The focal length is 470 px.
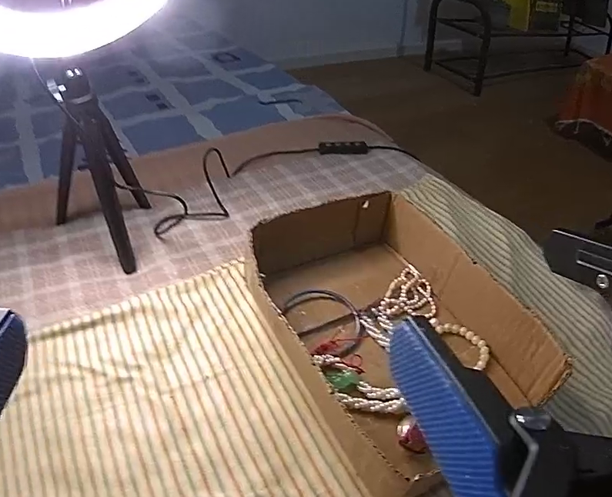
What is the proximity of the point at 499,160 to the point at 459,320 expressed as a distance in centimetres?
115.5

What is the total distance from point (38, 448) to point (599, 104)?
1.810m

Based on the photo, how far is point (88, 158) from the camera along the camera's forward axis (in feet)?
1.347

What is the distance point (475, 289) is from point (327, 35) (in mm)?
1816

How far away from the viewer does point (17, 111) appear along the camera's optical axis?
0.762 meters

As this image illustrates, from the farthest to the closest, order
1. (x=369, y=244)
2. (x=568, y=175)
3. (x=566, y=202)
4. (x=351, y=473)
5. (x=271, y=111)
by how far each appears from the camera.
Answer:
(x=568, y=175) → (x=566, y=202) → (x=271, y=111) → (x=369, y=244) → (x=351, y=473)

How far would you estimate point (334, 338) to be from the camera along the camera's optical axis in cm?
39.8

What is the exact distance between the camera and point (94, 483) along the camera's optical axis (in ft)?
0.902

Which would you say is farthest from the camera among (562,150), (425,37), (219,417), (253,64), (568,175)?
(425,37)

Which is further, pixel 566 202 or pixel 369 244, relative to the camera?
pixel 566 202

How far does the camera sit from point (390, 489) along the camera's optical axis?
10.51 inches

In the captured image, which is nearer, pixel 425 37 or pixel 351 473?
pixel 351 473

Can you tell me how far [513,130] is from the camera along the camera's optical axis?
5.244ft

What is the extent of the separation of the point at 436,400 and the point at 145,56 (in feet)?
3.785

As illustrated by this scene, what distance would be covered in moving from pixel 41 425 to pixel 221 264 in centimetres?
23.3

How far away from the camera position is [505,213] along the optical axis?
1.194 meters

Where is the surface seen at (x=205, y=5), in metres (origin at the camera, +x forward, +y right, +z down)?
(1.581, -0.348, -0.910)

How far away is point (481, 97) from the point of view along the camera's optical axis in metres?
1.816

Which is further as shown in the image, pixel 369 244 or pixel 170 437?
pixel 369 244

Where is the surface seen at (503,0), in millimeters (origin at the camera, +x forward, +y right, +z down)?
(1904, 1007, -1112)

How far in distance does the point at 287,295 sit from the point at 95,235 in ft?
0.747

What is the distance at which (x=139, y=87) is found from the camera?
2.868 feet

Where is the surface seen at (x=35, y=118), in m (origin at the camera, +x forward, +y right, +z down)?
(0.743, -0.492, -0.235)
